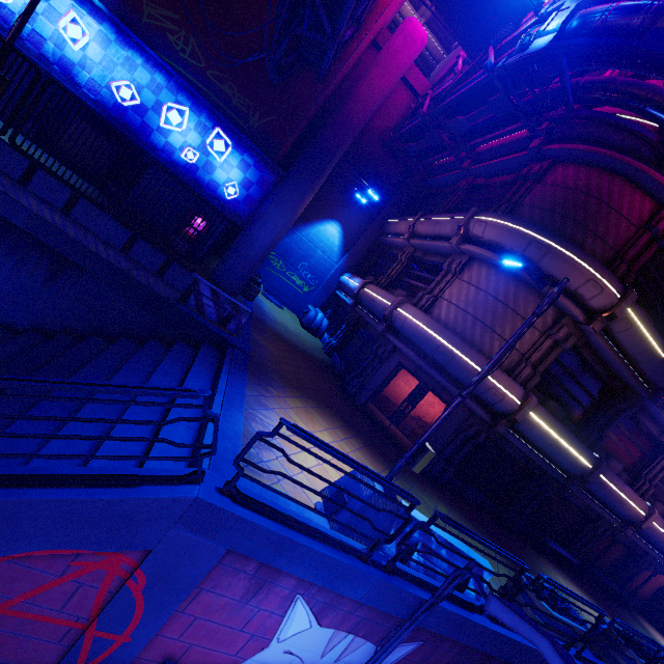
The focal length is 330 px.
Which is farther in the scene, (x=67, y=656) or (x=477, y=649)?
(x=477, y=649)

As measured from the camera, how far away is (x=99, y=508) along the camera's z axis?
146 inches

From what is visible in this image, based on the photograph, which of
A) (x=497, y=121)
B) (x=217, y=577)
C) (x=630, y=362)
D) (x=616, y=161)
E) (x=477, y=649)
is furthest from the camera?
(x=497, y=121)

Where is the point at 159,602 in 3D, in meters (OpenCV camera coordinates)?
(-2.22, 3.47, 4.26)

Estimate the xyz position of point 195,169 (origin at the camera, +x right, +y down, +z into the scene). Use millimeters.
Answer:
(-5756, -6851, 14008)

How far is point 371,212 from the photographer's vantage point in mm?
22484

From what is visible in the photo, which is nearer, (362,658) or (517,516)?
(362,658)

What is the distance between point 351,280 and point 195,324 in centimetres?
1267

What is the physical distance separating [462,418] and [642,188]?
9.94 meters

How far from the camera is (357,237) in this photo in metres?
22.8

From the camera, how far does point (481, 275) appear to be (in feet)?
42.0

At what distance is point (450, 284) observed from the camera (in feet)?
44.4

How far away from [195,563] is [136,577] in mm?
691

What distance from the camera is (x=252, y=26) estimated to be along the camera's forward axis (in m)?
13.5

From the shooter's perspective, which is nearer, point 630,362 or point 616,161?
point 616,161

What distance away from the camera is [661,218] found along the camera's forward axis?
11.2 meters

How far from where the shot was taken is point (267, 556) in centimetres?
439

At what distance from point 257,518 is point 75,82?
16678 millimetres

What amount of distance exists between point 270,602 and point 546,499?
15.1 meters

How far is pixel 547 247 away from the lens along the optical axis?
36.1 feet

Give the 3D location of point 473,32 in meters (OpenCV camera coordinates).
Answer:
(5.75, -12.15, 13.48)

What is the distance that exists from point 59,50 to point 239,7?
6864 mm

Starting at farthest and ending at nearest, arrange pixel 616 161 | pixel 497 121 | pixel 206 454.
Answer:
1. pixel 497 121
2. pixel 616 161
3. pixel 206 454
